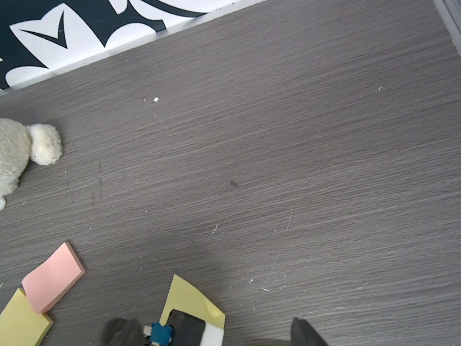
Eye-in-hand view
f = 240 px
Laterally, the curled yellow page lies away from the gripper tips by 40 mm to the left.
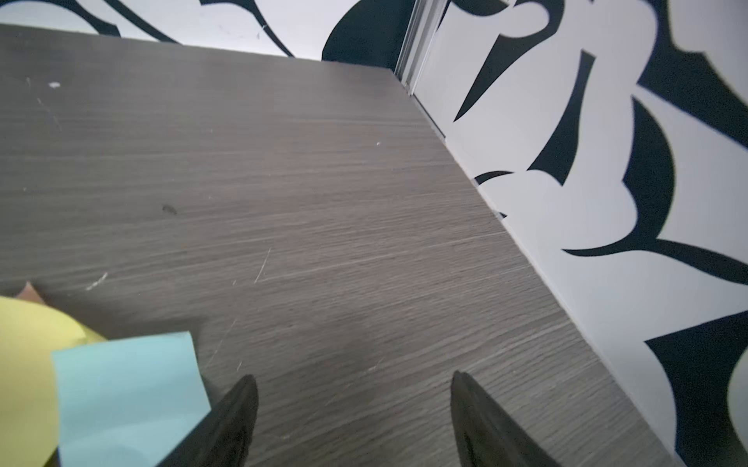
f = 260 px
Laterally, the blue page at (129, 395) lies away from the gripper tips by 117 mm to the left.
